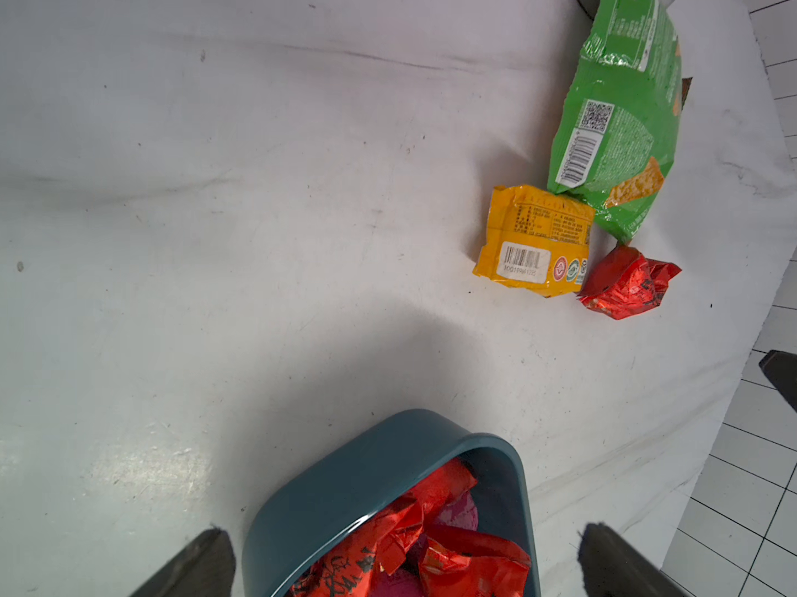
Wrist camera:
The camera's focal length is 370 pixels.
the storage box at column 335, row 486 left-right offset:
Left by 25 mm
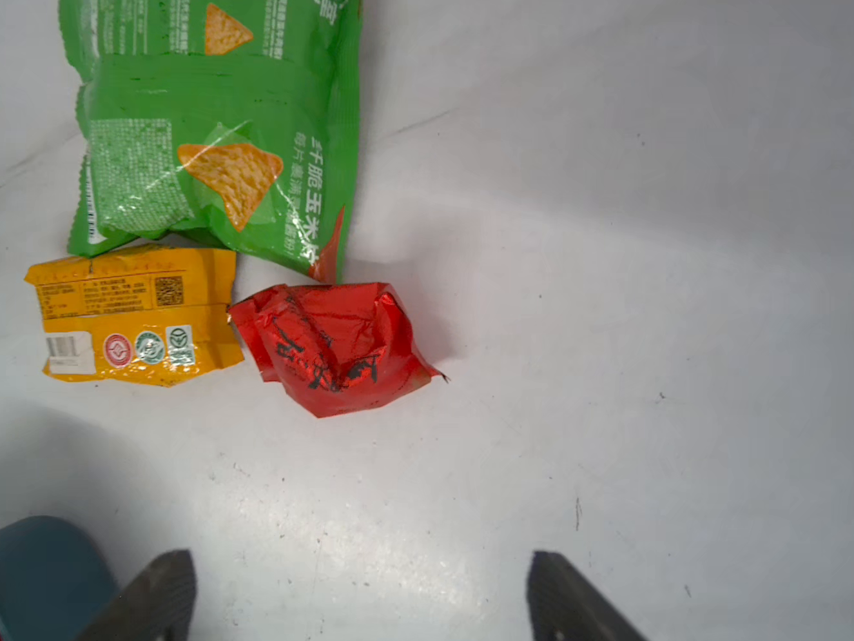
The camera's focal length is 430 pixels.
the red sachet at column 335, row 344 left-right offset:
Left by 14 mm
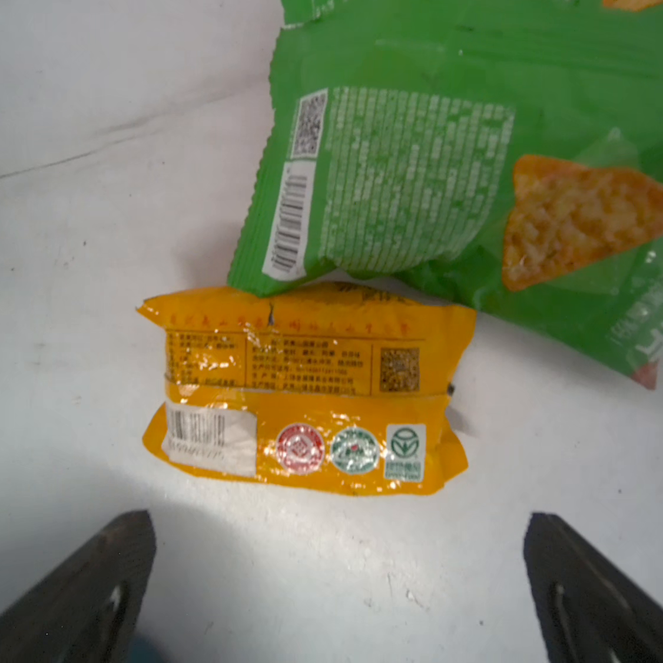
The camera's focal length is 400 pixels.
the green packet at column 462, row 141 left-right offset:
Right by 27 mm
